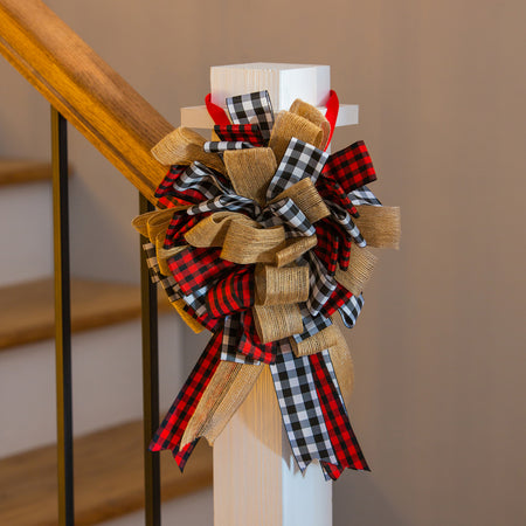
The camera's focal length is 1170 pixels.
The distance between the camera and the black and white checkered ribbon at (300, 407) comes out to 1.29 meters.
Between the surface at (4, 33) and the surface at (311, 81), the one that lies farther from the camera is the surface at (4, 33).
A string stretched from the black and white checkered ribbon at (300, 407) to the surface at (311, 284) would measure 0.15 meters.
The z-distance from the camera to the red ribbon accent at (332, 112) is 1.30 meters.
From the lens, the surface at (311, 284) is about 1.23 meters away.
